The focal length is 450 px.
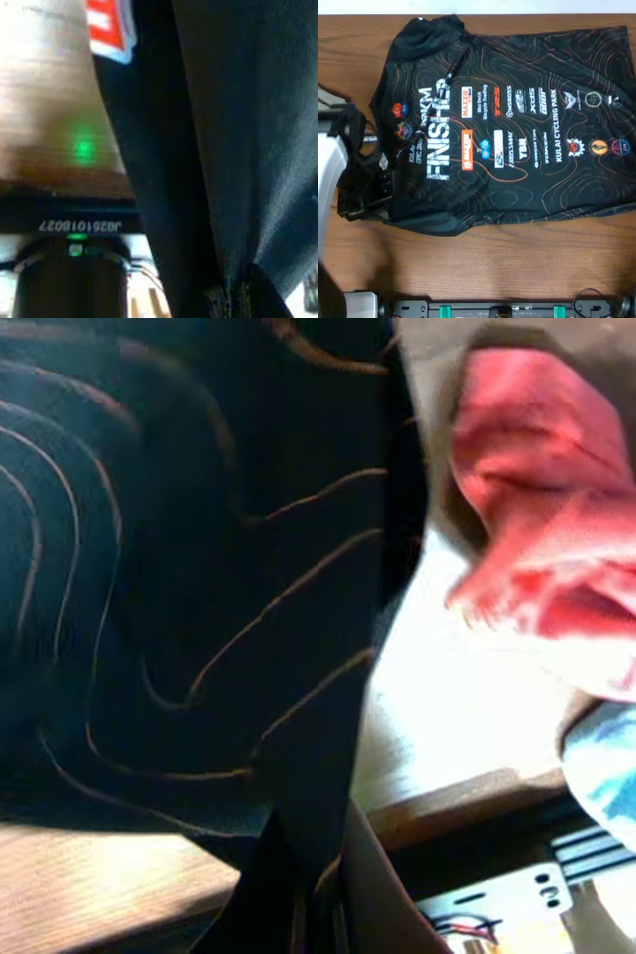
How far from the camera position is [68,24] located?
19.6cm

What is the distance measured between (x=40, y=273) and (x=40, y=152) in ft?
0.222

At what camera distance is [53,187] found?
27.9 centimetres

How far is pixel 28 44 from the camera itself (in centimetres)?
20.3

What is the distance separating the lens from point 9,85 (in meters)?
0.220

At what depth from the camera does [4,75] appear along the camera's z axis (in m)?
0.214

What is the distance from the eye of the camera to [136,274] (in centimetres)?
28.6

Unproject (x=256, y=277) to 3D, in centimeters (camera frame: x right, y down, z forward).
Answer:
(1.8, 2.2, 8.3)

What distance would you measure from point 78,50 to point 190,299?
15.4 cm

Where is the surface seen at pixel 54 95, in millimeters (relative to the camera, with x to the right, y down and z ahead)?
(-49, -31, 226)

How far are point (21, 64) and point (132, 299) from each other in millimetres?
160

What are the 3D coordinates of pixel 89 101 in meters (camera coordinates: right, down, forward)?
(-0.033, -0.029, 0.229)

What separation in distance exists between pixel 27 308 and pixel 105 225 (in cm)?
6.0

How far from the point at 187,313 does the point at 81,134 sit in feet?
0.604

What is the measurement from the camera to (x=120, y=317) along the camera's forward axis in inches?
10.87

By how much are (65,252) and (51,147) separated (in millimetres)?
60

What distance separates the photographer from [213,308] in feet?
0.241

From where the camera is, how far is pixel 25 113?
23.4 cm
